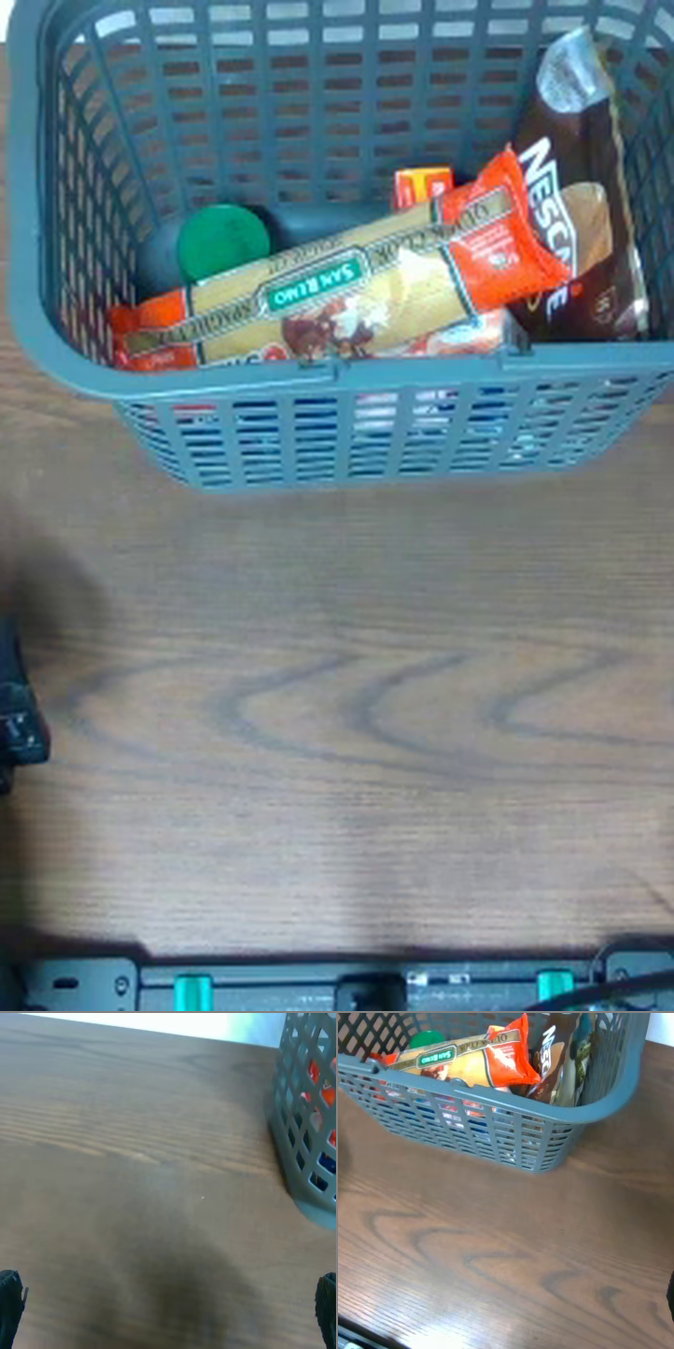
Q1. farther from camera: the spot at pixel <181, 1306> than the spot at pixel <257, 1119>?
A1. No.

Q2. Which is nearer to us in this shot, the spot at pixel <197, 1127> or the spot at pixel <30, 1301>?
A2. spot at pixel <30, 1301>

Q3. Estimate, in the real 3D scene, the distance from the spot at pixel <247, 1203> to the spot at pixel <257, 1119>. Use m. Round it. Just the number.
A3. 0.15

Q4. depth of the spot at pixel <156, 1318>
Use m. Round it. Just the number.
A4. 0.22

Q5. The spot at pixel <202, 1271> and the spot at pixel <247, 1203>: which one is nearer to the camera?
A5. spot at pixel <202, 1271>

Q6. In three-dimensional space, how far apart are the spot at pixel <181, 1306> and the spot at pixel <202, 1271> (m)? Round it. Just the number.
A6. 0.03

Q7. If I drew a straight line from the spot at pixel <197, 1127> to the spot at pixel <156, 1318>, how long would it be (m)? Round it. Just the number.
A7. 0.23

